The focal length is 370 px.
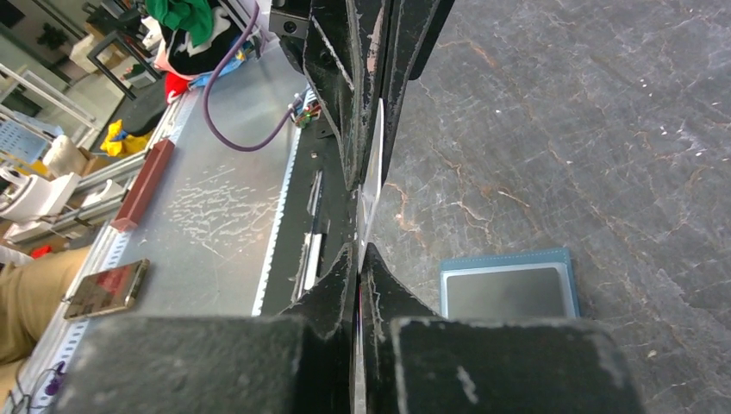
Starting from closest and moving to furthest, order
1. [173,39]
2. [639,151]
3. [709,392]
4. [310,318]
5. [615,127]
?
[310,318], [709,392], [639,151], [615,127], [173,39]

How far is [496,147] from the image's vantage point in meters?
0.388

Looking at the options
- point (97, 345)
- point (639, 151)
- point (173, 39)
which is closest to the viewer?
point (97, 345)

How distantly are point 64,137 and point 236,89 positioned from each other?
264.7 centimetres

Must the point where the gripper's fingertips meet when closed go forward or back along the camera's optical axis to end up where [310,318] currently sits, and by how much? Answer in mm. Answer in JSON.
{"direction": "back", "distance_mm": 76}

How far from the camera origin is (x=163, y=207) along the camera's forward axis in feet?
2.140

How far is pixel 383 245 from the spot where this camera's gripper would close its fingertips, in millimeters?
242

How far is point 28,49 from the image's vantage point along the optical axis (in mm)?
4665

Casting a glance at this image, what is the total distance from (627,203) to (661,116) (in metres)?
0.093

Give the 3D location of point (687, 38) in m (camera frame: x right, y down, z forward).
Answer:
(0.306, -0.161, 0.350)

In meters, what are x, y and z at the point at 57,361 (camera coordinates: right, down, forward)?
(-0.462, 0.231, 0.557)

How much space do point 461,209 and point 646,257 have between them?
0.497 ft

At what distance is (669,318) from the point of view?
0.805ft

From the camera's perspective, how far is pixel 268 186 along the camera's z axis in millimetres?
537

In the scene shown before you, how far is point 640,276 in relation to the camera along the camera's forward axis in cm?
26.5

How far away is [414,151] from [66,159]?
3.025 metres

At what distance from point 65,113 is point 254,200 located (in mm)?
4807

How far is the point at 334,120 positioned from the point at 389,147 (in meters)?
0.034

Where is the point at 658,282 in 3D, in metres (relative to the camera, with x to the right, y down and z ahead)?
(0.206, 0.052, 0.259)

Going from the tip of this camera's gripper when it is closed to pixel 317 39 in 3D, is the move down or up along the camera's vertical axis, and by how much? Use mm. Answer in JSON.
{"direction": "up", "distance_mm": 93}

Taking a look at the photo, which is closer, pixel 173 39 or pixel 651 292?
pixel 651 292

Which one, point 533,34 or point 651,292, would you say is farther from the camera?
point 533,34

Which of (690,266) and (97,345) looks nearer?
(97,345)

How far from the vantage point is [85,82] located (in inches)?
193.28

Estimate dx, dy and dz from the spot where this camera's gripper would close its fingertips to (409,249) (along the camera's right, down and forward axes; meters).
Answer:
(0.047, 0.024, 0.221)

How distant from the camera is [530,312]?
276 mm

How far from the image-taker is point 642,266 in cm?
26.8
